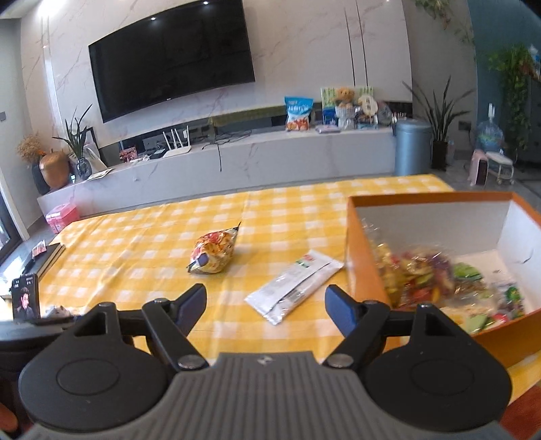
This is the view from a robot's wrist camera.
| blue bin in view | Yes. |
